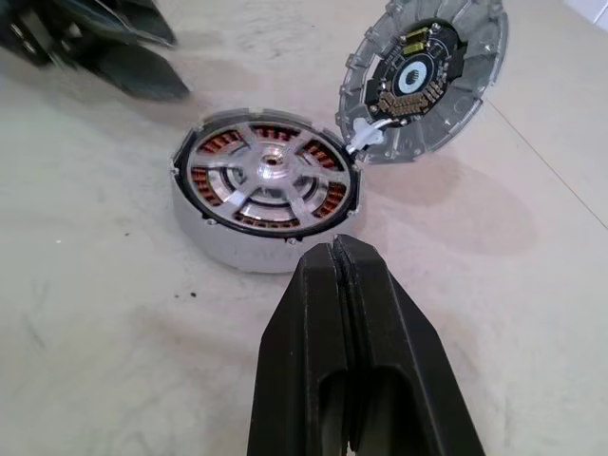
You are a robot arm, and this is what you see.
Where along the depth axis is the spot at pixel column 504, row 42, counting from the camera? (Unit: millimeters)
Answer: 140
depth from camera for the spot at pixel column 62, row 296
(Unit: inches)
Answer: 6
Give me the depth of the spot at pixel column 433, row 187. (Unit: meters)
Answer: 0.23
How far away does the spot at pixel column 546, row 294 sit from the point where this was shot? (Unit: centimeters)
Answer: 19
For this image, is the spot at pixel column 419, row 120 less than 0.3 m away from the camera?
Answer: yep
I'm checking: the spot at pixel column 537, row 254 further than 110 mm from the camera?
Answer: yep
